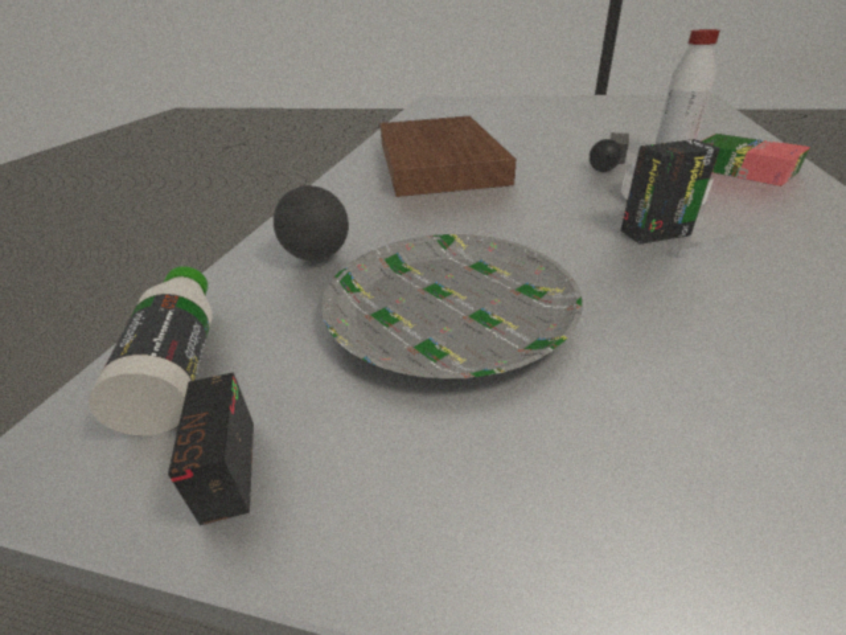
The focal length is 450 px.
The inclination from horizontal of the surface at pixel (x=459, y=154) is 0°.
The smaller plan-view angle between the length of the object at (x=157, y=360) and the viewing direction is 11°.
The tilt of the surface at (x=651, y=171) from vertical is 1°.
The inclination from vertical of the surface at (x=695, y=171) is 0°.
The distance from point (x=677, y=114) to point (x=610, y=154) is 3.8 in.
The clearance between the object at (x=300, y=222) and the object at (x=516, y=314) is 1.0 in.
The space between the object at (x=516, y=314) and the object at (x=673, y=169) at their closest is 4.2 in.
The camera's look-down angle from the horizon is 36°.
